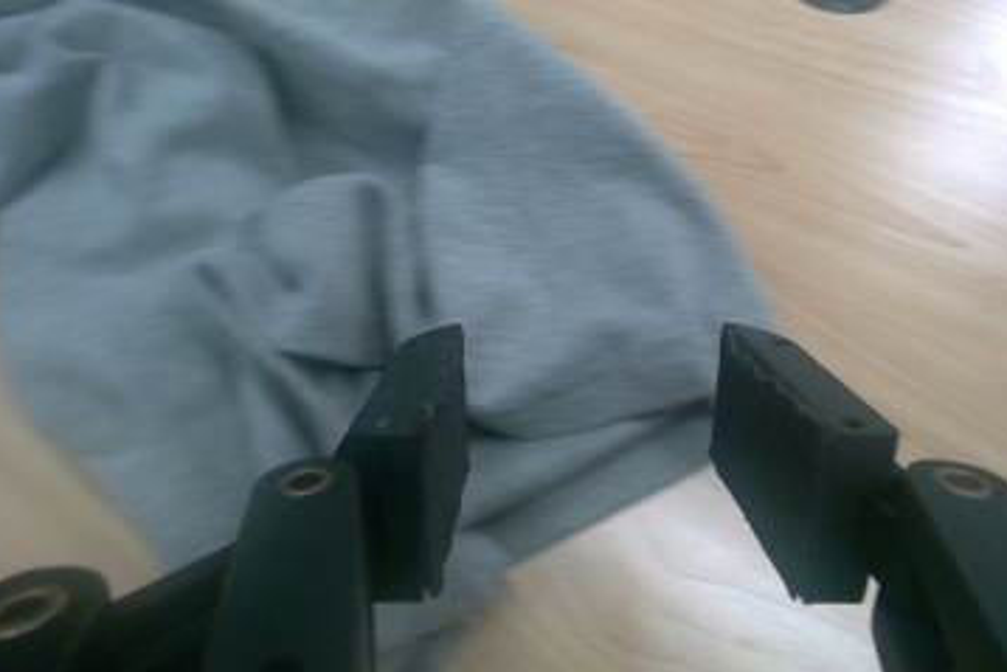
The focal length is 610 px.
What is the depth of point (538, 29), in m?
0.297
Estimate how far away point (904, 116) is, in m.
0.259
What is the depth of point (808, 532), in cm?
7.1
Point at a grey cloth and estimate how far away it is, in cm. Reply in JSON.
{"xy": [268, 184], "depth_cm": 22.1}
